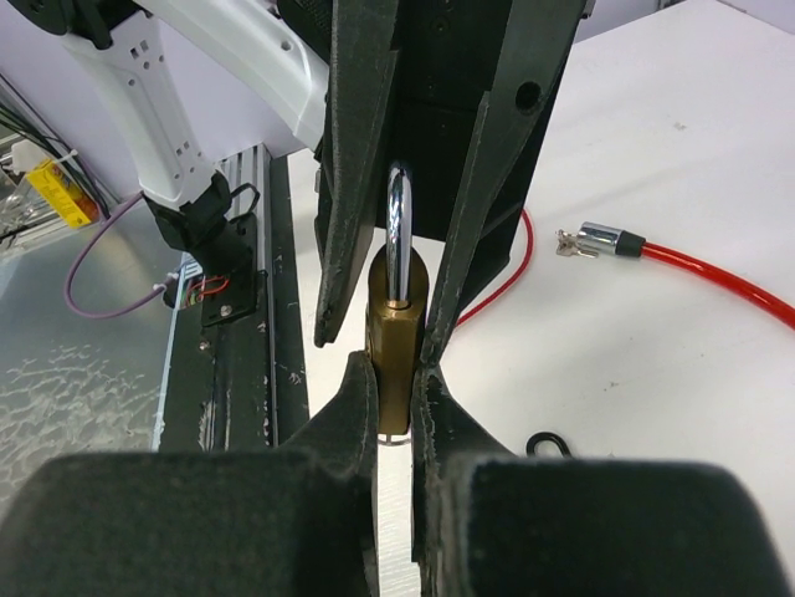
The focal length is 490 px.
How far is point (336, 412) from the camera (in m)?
0.10
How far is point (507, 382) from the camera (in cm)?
42.7
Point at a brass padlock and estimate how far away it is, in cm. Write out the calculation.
Location: (399, 274)
Edges: (370, 298), (427, 300)
Span in pixels = sqrt((427 - 370)^2 + (300 - 298)^2) = 57 px
Actual span ≈ 1.5 cm
Depth = focal length * actual span / span in pixels = 490 * 1.5 / 57 = 12.9 cm
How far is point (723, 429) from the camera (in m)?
0.35
